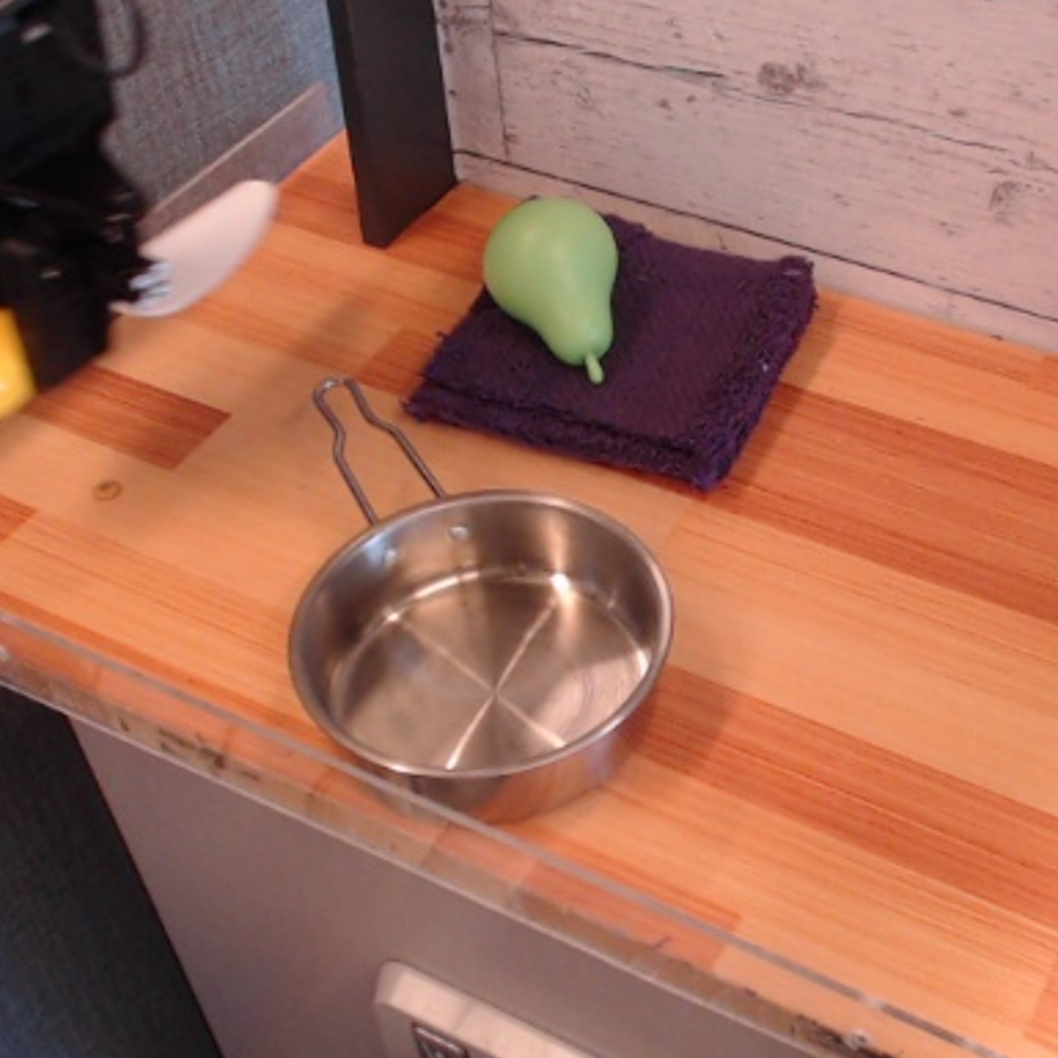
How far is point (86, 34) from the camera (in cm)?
43.0
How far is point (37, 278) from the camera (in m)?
0.43
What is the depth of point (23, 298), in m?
0.44
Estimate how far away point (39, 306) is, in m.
0.44
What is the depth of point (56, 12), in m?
0.42
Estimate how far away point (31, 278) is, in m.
0.43
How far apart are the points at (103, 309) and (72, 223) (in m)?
0.04
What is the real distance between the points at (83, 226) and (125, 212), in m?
0.03
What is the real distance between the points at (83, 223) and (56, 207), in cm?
0.8
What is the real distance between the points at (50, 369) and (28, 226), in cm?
4.2
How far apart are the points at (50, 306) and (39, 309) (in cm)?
0.4
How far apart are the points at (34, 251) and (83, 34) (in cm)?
5.8
